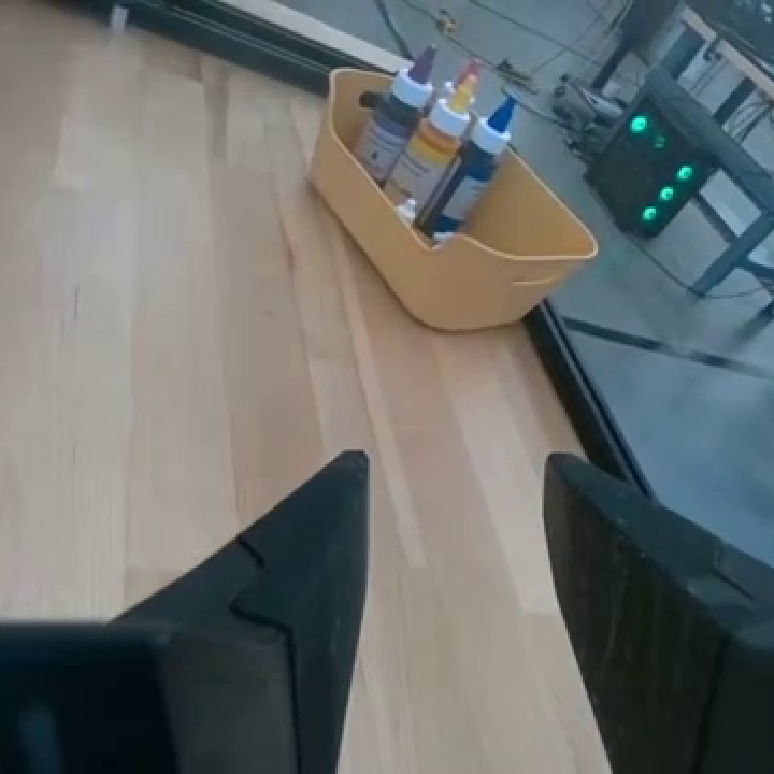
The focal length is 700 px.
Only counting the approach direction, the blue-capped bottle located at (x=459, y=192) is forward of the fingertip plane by 44.2 cm.
